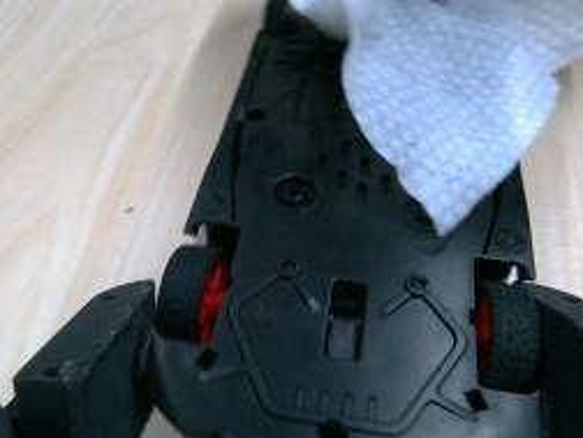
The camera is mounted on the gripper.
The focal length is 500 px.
Operator: With image rows numbered from the top starting at zero, is the row number of the small black wheel seen at (x=505, y=316) larger than that of the wipe seen at (x=452, y=61)? Answer in JSON.
Robot: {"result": "yes"}
Operator: Sharing only one half of the picture, right or left, which half would mostly leave out the wipe seen at (x=452, y=61)? Answer in JSON.
Robot: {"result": "left"}
